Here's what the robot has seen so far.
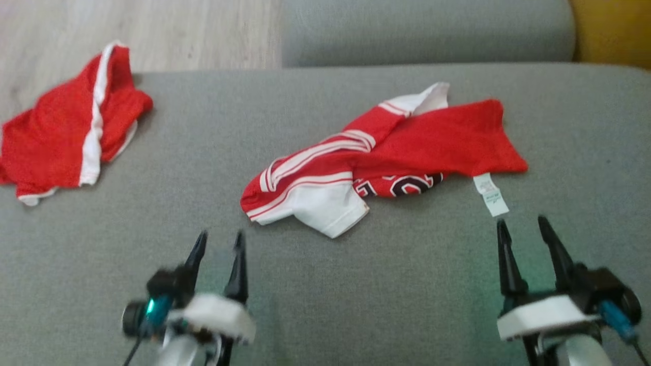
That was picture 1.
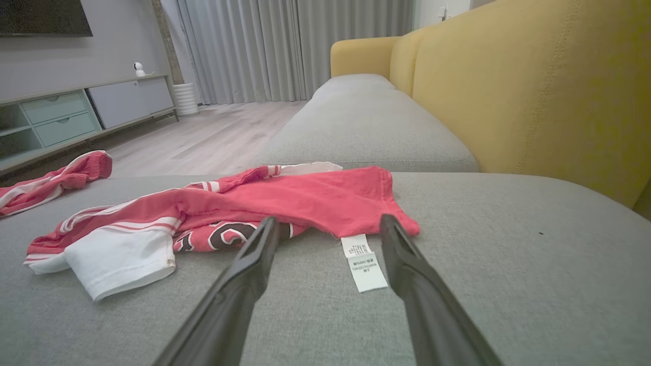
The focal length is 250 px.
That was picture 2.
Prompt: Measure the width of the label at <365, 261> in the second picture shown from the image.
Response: 2.7 centimeters

